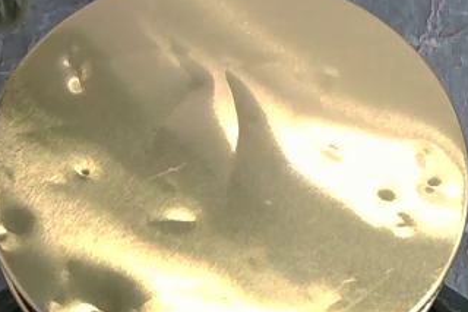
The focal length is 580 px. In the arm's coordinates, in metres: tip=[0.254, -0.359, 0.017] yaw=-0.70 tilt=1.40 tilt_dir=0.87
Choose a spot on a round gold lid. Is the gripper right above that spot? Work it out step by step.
Round gold lid: at (228, 176)
Going straight down, the gripper lands at: (229, 271)
Gap right in the image ≈ 0.003 m
Gap up in the image ≈ -0.009 m (measured in the arm's xy plane; from this camera angle, the point appears above the landing spot)
Image right, in the arm's axes = (cos(yaw), sin(yaw)) = (cos(-0.70), sin(-0.70)) = (0.765, -0.644)
Image up, in the arm's axes = (-sin(yaw), cos(yaw)) = (0.644, 0.765)
Move = gap right * image right + gap up * image up = 0.003 * (0.765, -0.644) + (-0.009) * (0.644, 0.765) = (-0.004, -0.009) m
Goal = tip + move = (0.254, -0.359) + (-0.004, -0.009) = (0.250, -0.368) m
Distance to move = sqrt((-0.004)^2 + (-0.009)^2) = 0.010 m
Lined up (within 0.02 m)? 0.010 < 0.02, so yes
